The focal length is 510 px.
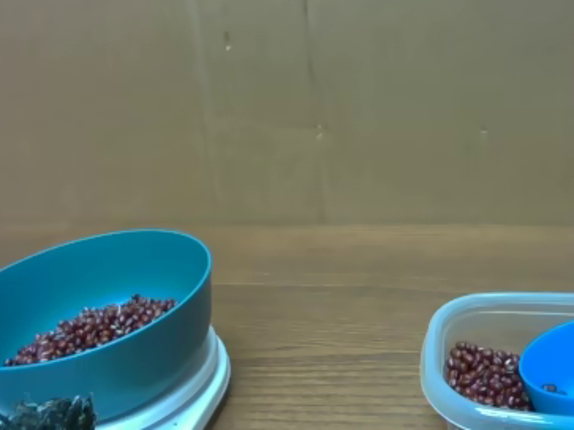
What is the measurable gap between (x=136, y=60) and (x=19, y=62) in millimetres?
170

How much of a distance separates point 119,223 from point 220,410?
438 mm

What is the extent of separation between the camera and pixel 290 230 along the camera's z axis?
0.65 meters

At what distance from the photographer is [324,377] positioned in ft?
1.26

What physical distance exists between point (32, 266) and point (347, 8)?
0.40m

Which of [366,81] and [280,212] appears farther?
[280,212]

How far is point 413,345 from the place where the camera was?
1.319 ft

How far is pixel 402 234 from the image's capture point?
594 millimetres

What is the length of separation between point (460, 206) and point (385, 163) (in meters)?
0.10

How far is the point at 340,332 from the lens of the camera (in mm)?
433

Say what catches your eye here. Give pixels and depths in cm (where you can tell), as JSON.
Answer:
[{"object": "bowl", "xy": [73, 343]}, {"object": "tub", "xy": [487, 421], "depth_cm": 23.2}, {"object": "scale", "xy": [169, 429], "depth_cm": 32.7}]

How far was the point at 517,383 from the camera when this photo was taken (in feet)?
0.95

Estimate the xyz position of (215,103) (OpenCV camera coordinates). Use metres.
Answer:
(-0.084, -0.135, 0.646)

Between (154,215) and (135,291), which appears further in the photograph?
(154,215)

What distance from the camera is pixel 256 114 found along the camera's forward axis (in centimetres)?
63.4

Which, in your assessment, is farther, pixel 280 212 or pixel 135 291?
pixel 280 212

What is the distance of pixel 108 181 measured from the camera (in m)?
0.74

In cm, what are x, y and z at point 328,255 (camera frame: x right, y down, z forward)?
(4.7, 4.5, 57.2)
